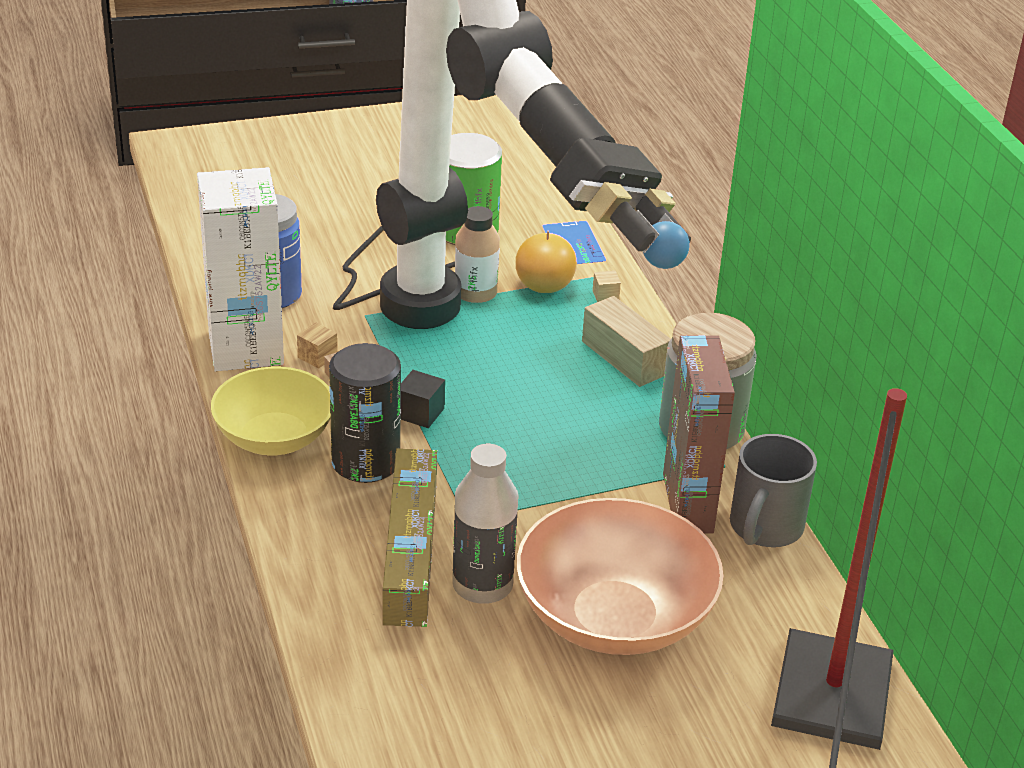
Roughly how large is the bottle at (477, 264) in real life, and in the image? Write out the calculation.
True size ≈ 10.6 cm
Edges: (477, 206), (477, 302)
Size in pixels = 302 - 206 = 96 px
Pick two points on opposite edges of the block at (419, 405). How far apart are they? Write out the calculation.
True size ≈ 5.0 cm
Edges: (414, 423), (429, 375)
Size in pixels = √((429 - 414)² + (423 - 375)²) = 50 px
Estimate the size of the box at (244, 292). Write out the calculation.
True size ≈ 20.5 cm
Edges: (235, 170), (250, 367)
Size in pixels = √((250 - 235)² + (367 - 170)²) = 198 px
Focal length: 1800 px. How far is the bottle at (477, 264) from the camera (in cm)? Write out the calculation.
Depth = focal length × true size / size in pixels = 1800 × 10.6 / 96 = 198.8 cm
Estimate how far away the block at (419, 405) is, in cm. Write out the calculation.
Depth = focal length × true size / size in pixels = 1800 × 5.0 / 50 = 180.0 cm
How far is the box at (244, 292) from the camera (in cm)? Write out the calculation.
Depth = focal length × true size / size in pixels = 1800 × 20.5 / 198 = 186.4 cm
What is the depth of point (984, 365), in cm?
197.4
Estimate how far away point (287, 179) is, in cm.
214.3
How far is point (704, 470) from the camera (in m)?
1.62
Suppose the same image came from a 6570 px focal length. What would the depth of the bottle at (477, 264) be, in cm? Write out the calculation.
Depth = focal length × true size / size in pixels = 6570 × 10.6 / 96 = 725.4 cm
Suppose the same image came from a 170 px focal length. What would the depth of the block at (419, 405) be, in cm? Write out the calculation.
Depth = focal length × true size / size in pixels = 170 × 5.0 / 50 = 17.0 cm
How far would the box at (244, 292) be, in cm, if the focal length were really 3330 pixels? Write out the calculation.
Depth = focal length × true size / size in pixels = 3330 × 20.5 / 198 = 344.8 cm
